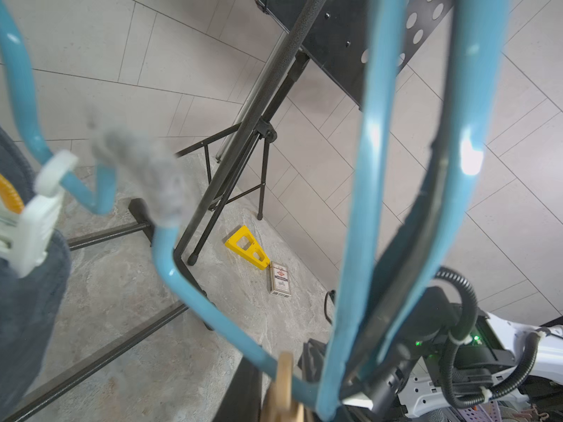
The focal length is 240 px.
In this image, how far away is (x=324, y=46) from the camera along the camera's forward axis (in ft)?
1.252

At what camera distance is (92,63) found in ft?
1.304

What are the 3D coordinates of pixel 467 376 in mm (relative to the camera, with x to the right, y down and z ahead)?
(199, 165, 239)

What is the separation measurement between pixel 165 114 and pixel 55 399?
0.525 metres

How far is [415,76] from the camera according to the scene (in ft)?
1.911

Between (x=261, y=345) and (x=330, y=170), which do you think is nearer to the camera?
(x=261, y=345)

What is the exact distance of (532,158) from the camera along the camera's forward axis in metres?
0.524

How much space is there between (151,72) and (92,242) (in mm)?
326

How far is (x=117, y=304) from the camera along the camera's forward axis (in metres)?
0.398

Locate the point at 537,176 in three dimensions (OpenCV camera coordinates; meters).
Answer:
(0.580, -0.072, 0.527)

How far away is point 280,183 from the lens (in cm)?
83.0

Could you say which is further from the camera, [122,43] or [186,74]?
[186,74]

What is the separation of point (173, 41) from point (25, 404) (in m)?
0.563

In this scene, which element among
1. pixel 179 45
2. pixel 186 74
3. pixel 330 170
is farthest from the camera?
pixel 330 170

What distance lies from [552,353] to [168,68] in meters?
0.744

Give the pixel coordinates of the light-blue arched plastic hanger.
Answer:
[367,183]

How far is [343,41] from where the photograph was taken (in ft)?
1.285

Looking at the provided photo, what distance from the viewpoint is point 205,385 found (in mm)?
400
